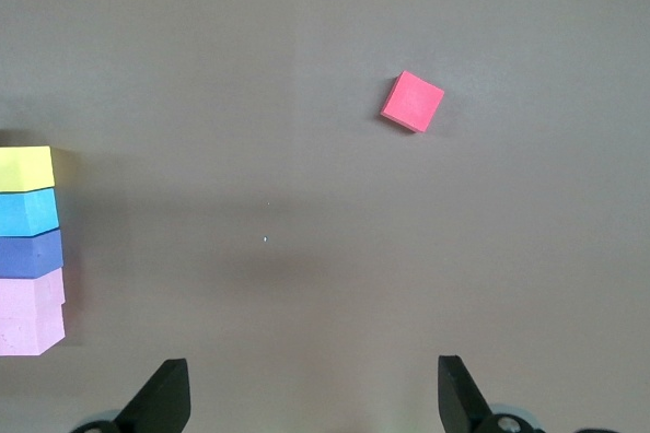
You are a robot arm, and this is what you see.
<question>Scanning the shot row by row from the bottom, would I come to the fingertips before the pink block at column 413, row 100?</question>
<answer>Yes.</answer>
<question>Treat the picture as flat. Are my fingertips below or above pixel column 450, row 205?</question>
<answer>In the picture, the fingertips are below pixel column 450, row 205.</answer>
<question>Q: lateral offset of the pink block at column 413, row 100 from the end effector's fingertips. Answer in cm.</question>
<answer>My estimate is 10.7 centimeters to the right.</answer>
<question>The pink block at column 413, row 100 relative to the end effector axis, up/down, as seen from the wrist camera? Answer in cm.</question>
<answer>Offset is 15.8 centimeters up.</answer>
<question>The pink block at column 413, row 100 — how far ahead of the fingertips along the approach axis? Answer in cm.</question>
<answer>40.7 centimeters.</answer>
